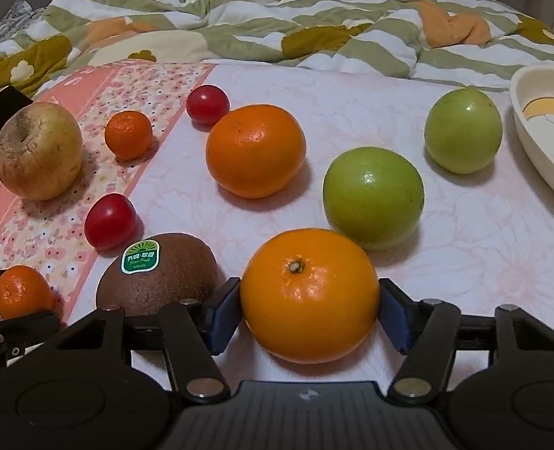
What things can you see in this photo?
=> Round fruits, patterned cloths, a white bowl, a black gripper
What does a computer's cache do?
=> It keeps recently or often used data close at hand so it can be reached faster.
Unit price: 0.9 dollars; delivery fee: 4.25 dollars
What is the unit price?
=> The unit price is 0.9 dollars.
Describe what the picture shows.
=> A black gripper is around an orange fruit on a pale surface, with other round fruits, patterned cloths and part of a white bowl nearby.
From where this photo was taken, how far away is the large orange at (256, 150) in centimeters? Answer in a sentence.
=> Measured from the camera, the large orange at (256, 150) is 18.4 cm away.
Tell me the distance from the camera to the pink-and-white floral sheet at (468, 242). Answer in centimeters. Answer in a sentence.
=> The pink-and-white floral sheet at (468, 242) lies at roughly 18.1 cm from the camera.
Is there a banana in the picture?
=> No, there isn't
